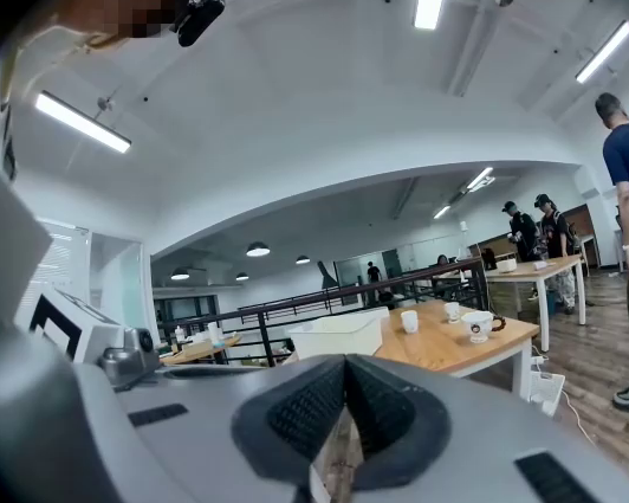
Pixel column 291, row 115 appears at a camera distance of 222 centimetres.
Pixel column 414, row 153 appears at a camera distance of 175 centimetres.
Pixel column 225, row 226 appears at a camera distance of 238 centimetres.
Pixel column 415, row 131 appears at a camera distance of 180 centimetres.
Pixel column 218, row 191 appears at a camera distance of 234 centimetres.
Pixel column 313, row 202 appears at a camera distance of 476 centimetres.
